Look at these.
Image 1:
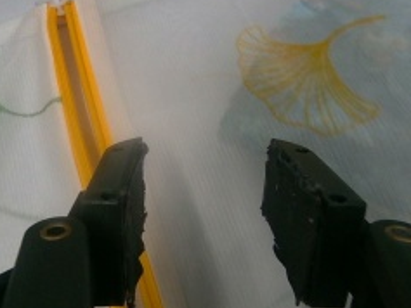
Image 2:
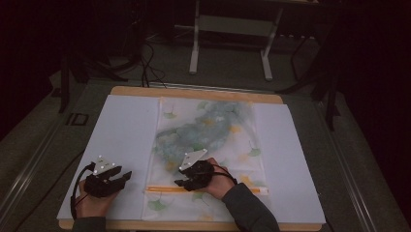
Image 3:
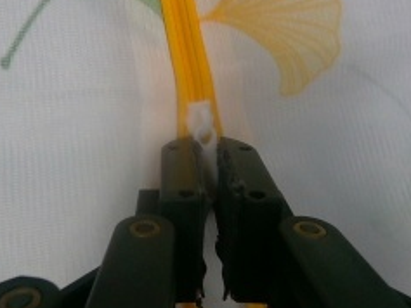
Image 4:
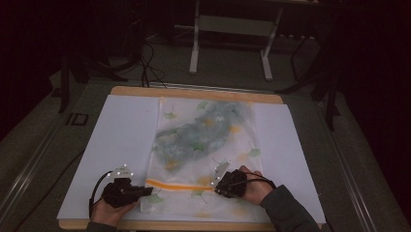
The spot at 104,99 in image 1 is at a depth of 150mm.
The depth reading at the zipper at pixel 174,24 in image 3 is 94mm.
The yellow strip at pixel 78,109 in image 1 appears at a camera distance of 145mm.
